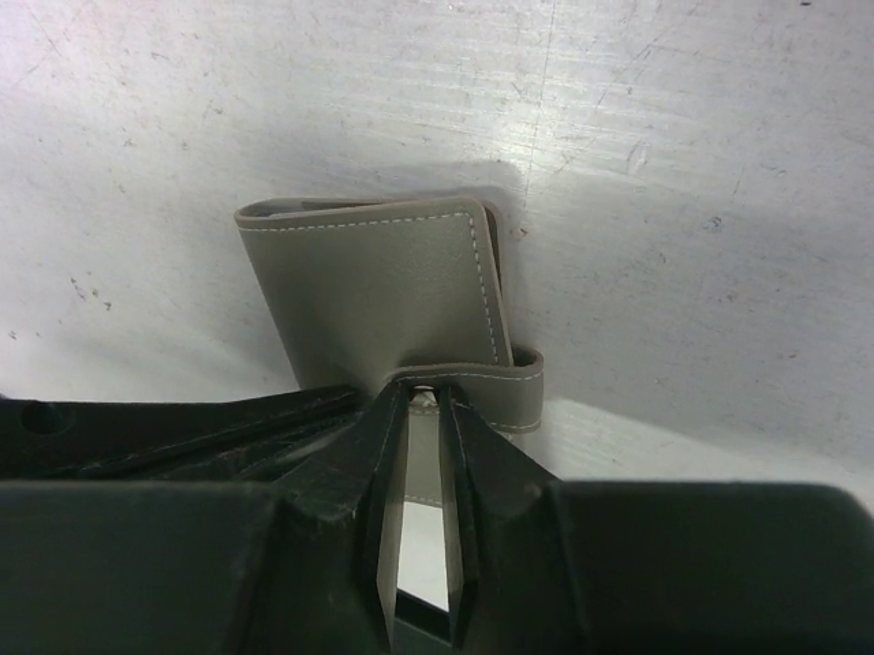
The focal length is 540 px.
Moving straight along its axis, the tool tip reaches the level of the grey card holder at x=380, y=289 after 14 mm.
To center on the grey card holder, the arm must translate left.
